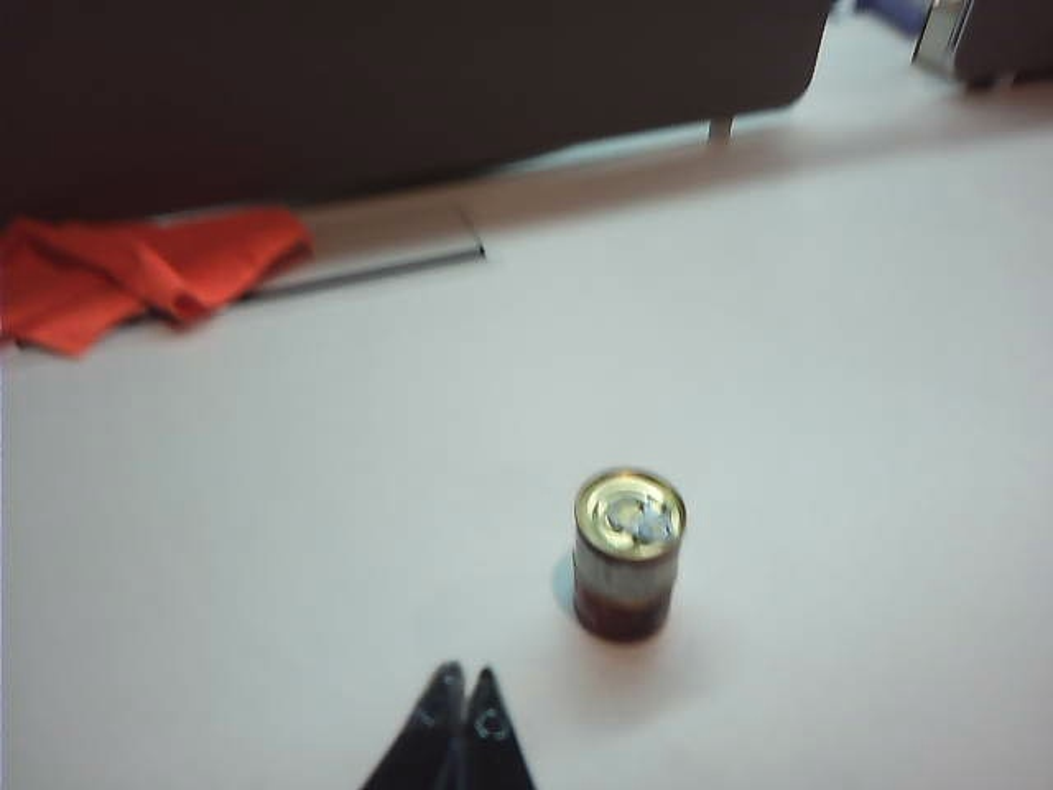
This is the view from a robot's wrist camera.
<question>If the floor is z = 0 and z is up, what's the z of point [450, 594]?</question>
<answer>Its height is 0 millimeters.</answer>
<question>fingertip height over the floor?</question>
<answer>The drop is 262 millimeters.</answer>
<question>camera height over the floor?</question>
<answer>It's 355 millimeters up.</answer>
